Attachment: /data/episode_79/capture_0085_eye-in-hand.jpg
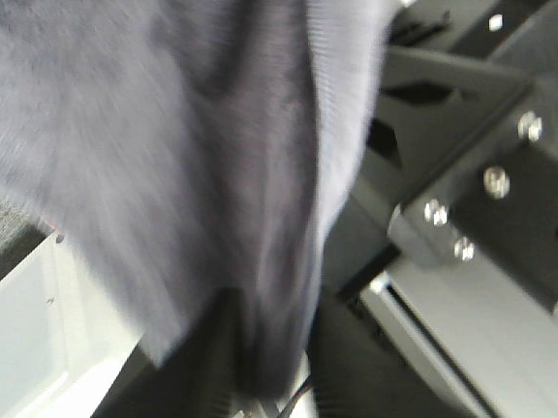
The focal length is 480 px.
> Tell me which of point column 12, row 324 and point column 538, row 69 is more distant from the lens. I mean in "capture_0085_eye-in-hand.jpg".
Point column 12, row 324
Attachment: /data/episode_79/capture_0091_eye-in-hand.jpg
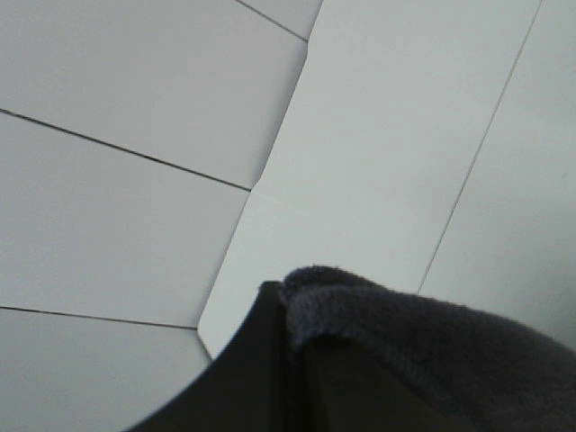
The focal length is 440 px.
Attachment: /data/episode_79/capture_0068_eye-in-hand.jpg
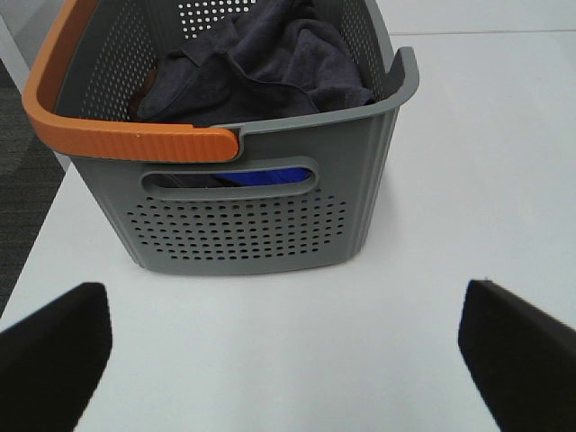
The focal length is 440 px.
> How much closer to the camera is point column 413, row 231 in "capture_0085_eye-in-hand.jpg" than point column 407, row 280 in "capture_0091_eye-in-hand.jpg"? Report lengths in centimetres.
48.0 cm
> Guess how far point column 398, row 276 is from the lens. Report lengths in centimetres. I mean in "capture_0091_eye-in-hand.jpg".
70.7 cm
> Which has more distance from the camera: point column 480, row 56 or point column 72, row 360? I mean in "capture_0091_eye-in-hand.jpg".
Point column 72, row 360
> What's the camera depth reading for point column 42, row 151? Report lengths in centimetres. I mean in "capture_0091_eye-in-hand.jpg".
91.4 cm
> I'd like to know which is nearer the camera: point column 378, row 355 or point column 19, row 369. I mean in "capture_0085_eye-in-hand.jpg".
Point column 378, row 355
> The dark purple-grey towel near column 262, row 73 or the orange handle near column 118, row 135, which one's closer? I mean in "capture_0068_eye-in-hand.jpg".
The orange handle
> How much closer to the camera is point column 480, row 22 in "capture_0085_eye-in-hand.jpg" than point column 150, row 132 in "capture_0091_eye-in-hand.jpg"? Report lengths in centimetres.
70.6 cm
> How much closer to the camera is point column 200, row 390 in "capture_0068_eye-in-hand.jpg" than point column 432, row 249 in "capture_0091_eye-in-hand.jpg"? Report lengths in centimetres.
31.9 cm
